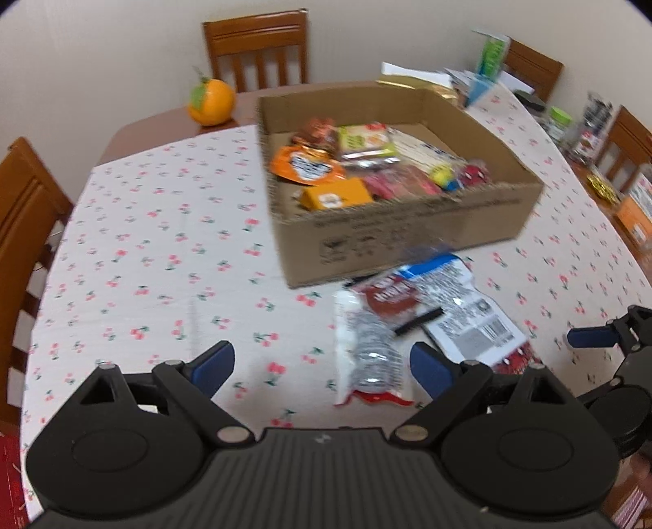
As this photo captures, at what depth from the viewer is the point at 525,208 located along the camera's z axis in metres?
0.240

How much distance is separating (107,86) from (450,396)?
1.414 metres

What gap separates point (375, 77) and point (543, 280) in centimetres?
124.7

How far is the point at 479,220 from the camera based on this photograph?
0.236 metres

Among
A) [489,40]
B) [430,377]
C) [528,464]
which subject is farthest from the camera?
[489,40]

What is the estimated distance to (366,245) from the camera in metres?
0.224

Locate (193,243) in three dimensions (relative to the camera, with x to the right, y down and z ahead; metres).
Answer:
(-0.127, -0.029, 0.279)

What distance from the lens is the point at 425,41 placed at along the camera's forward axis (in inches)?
39.58

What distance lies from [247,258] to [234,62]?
103.7 centimetres

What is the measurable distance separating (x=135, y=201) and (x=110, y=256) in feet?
0.291

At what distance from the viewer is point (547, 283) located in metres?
0.250

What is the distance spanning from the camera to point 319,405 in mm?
194

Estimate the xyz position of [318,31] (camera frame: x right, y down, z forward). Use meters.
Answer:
(-0.018, -0.958, 0.922)

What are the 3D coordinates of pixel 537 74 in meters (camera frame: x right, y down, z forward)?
(0.970, -0.899, 0.880)

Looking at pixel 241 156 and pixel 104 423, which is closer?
pixel 104 423

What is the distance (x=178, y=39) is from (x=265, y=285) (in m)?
1.153

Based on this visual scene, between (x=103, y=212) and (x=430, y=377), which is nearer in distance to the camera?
(x=430, y=377)

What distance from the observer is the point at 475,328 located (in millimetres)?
209

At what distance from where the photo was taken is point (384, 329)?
209 millimetres

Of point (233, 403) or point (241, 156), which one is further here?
point (241, 156)

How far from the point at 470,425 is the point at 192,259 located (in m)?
0.267

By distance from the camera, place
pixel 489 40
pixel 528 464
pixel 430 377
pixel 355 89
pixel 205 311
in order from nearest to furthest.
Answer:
1. pixel 528 464
2. pixel 430 377
3. pixel 205 311
4. pixel 355 89
5. pixel 489 40

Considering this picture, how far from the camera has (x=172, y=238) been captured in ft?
0.932
